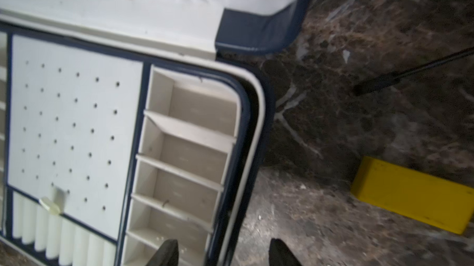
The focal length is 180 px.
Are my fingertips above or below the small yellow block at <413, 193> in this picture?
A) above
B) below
B
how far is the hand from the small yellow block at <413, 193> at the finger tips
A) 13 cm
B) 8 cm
A
